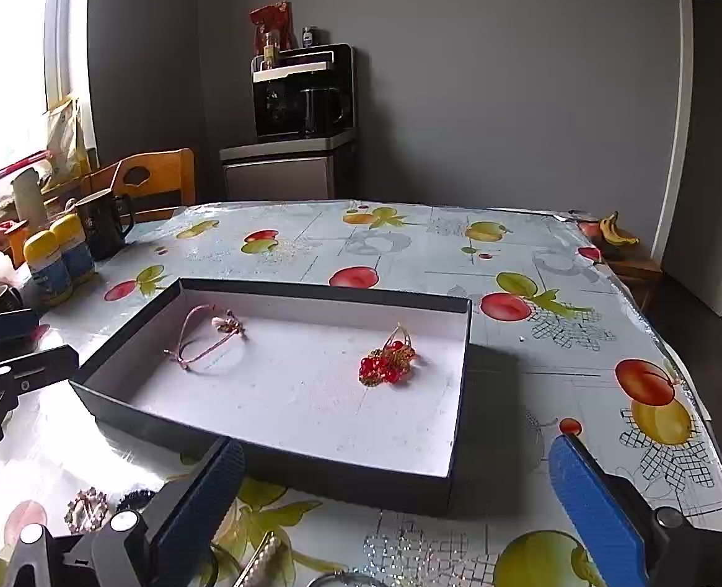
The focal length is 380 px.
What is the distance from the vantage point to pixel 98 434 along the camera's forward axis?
0.784ft

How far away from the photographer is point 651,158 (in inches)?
44.03

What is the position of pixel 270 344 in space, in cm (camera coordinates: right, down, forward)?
(-7.9, 4.3, 32.3)

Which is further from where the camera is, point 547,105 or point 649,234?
point 649,234

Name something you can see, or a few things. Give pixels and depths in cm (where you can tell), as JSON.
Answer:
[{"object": "pearl ring clip", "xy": [87, 509]}, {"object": "pink cord bracelet", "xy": [205, 338]}, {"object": "pearl bar clip", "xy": [251, 579], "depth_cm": 14.6}, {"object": "wooden chair", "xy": [149, 183], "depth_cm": 82.8}, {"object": "coffee machine", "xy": [300, 96], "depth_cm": 124.3}]

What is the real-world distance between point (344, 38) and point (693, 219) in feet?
6.173

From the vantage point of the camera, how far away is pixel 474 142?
1.313 metres

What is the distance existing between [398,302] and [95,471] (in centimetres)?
27.9

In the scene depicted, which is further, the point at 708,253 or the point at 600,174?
the point at 708,253

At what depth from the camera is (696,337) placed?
1355 mm

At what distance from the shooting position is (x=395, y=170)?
4.715 ft

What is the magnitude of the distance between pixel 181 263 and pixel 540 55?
1345mm

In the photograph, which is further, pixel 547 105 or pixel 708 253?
pixel 708 253

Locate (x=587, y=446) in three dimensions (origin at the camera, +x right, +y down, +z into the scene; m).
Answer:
(0.148, 0.098, 0.203)

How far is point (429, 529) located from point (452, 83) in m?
1.415

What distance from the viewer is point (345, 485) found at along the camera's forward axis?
0.589 feet

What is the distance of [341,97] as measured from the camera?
1265mm

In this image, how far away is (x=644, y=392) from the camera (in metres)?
0.236
